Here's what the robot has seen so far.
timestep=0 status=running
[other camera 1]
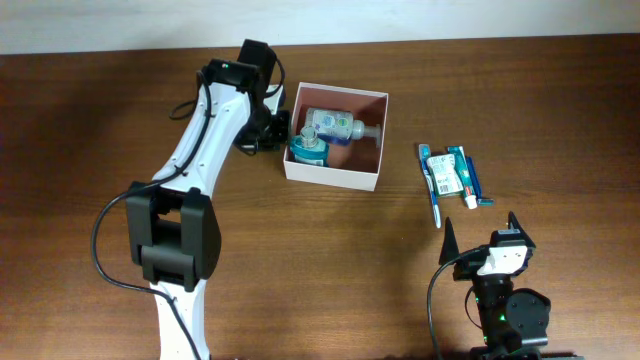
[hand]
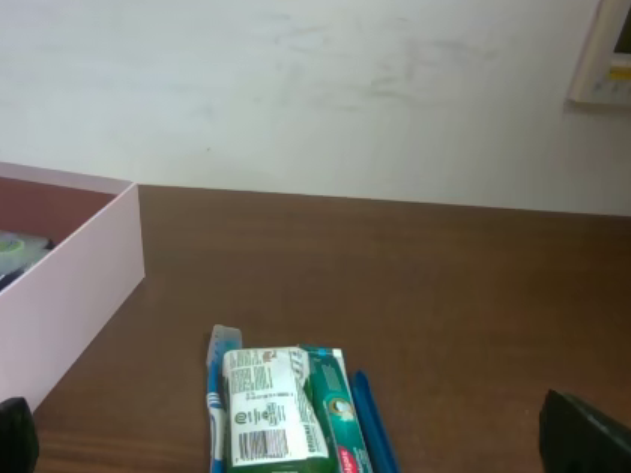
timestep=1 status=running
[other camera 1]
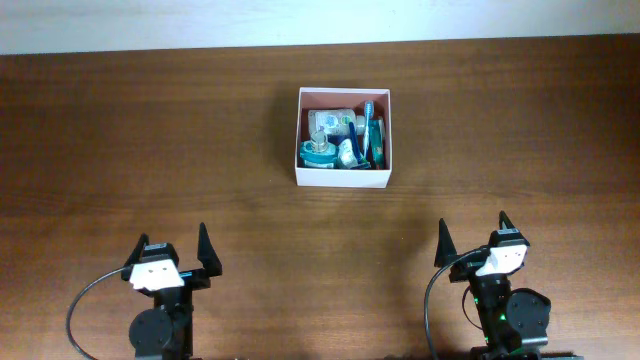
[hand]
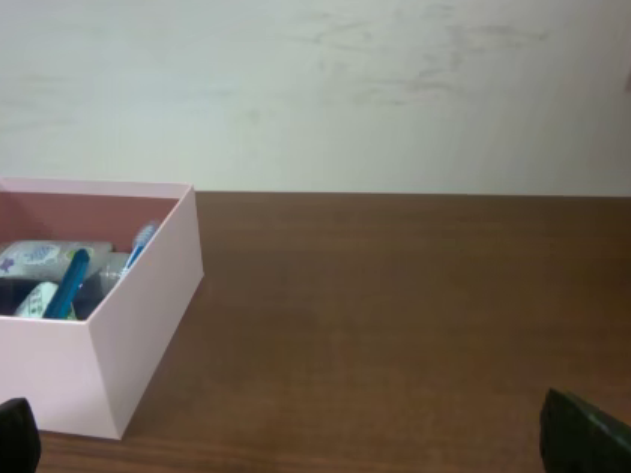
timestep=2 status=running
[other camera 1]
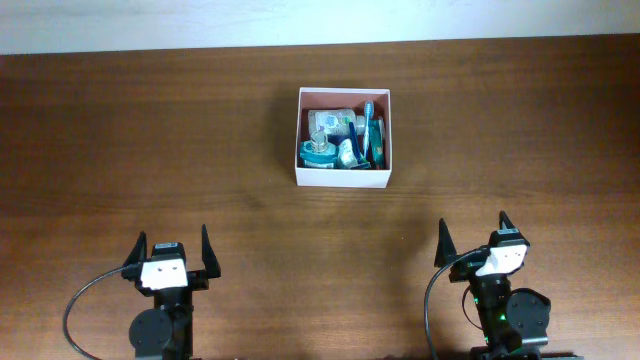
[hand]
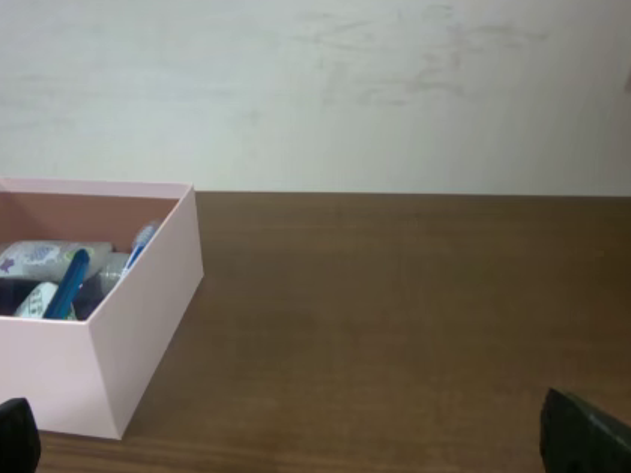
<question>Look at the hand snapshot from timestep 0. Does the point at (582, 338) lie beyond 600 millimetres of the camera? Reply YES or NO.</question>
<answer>NO.</answer>
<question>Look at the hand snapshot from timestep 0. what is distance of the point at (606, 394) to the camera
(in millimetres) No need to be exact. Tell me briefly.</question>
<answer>Around 364 millimetres.</answer>
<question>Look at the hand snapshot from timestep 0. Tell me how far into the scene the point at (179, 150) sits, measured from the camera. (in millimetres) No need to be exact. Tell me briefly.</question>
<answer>Estimated at 593 millimetres.</answer>
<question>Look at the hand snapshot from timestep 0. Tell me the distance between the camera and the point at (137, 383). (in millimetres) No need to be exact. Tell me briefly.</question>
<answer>Roughly 316 millimetres.</answer>
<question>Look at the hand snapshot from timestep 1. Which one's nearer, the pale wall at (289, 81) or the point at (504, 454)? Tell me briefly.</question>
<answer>The point at (504, 454) is the nearer one.</answer>
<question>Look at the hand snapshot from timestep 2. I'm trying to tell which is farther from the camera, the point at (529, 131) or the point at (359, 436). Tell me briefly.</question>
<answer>Farther: the point at (529, 131)</answer>
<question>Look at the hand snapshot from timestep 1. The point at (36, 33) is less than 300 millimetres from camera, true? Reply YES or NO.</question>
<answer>NO.</answer>
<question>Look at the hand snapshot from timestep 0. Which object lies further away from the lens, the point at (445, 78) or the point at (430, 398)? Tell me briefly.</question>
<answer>The point at (445, 78).</answer>
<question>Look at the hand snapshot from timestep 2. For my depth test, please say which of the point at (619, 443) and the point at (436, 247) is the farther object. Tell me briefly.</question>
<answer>Looks like the point at (436, 247).</answer>
